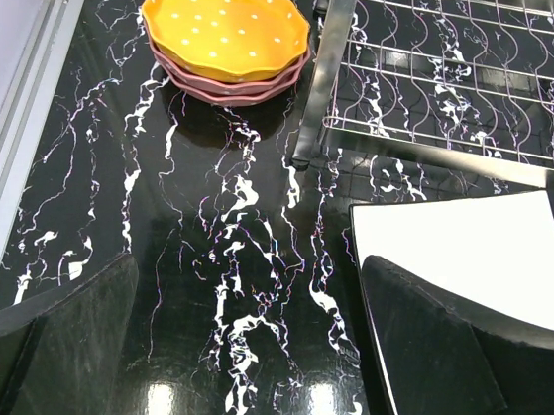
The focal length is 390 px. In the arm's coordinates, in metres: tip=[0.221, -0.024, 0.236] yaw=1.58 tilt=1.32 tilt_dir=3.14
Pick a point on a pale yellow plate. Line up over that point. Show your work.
Pale yellow plate: pixel (224, 27)
Where the gripper would land: (241, 347)
Gap right in the picture ≈ -0.033 m
Gap up in the picture ≈ 0.360 m
Picture right, in the arm's axes = (cos(yaw), sin(yaw)) = (cos(1.58), sin(1.58)) = (-0.009, 1.000)
Picture up, in the arm's axes = (-sin(yaw), cos(yaw)) = (-1.000, -0.009)
Move = gap right × picture right + gap up × picture up = -0.033 × (-0.009, 1.000) + 0.360 × (-1.000, -0.009) = (-0.360, -0.036) m
Goal = tip + move = (0.221, -0.024) + (-0.360, -0.036) = (-0.139, -0.060) m
Length of the move = √((-0.360)² + (-0.036)²) = 0.362 m
Lined up to begin with (within 0.02 m)? 0.362 ≥ 0.02, so no
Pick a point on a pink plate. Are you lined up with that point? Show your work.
Pink plate: pixel (211, 86)
Where the gripper would land: (241, 347)
Gap right in the picture ≈ -0.043 m
Gap up in the picture ≈ 0.268 m
Picture right, in the arm's axes = (cos(yaw), sin(yaw)) = (cos(1.58), sin(1.58)) = (-0.009, 1.000)
Picture up, in the arm's axes = (-sin(yaw), cos(yaw)) = (-1.000, -0.009)
Move = gap right × picture right + gap up × picture up = -0.043 × (-0.009, 1.000) + 0.268 × (-1.000, -0.009) = (-0.268, -0.045) m
Goal = tip + move = (0.221, -0.024) + (-0.268, -0.045) = (-0.047, -0.069) m
Length of the move = √((-0.268)² + (-0.045)²) = 0.272 m
Lined up (within 0.02 m)? 0.272 ≥ 0.02, so no
